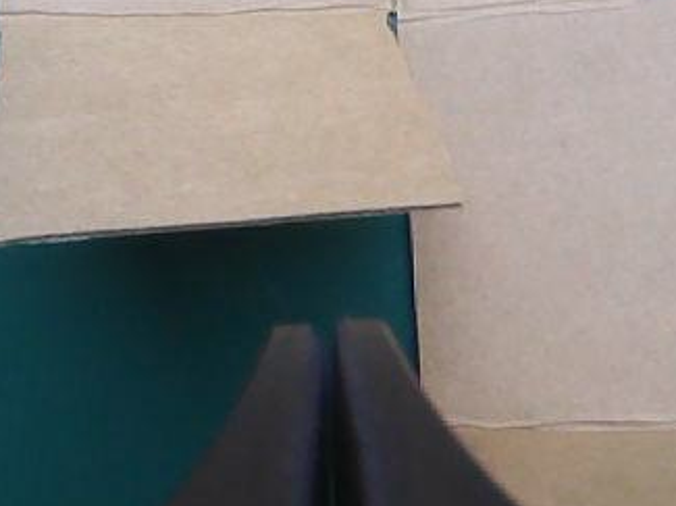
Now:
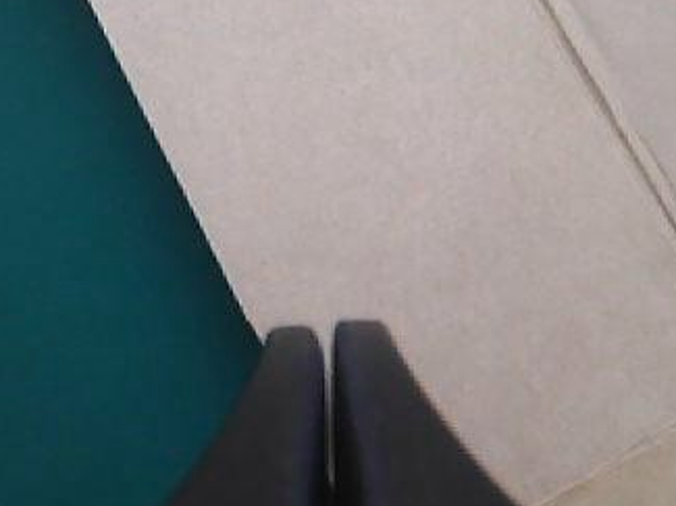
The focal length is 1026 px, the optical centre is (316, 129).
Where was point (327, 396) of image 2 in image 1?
on the gripper
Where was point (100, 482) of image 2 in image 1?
[20, 501]
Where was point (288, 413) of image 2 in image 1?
on the gripper
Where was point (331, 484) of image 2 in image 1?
on the gripper
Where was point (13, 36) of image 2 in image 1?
out of view
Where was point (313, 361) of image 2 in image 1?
on the gripper
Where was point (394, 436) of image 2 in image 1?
on the gripper
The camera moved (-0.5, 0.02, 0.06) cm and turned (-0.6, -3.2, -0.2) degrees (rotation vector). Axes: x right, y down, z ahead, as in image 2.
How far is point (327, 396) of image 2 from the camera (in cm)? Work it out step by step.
In image 1: it moves with the camera, so can't triangulate
Estimated depth ≈ 10.0 cm
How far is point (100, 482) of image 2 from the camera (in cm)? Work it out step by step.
In image 1: (20, 501)
Lens distortion: small
With the camera's turn undone = (20, 501) rotated by (0.6, 3.2, 0.2) degrees = (81, 483)
Parallax in x = 81 - 100 = -19 px
Pixels from centre = 81 - 316 = -235 px
Depth = (focal length × move right - pixels from centre × move ahead) / parallax = (1026 × (-0.5) - (-235) × 0.06) / (-19) = (-513 - (-14.1)) / (-19) = -498.9 / (-19) = 26.3 cm
